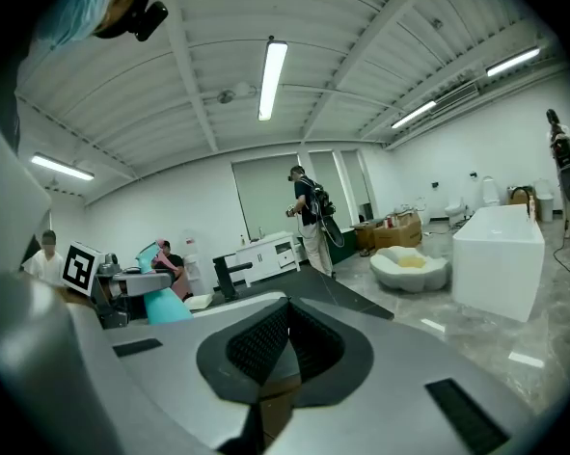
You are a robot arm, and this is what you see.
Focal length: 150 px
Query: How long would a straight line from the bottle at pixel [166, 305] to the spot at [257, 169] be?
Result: 3.25 meters
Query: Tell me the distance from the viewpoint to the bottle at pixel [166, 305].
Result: 0.19 meters
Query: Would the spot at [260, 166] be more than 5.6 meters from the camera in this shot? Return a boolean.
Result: false
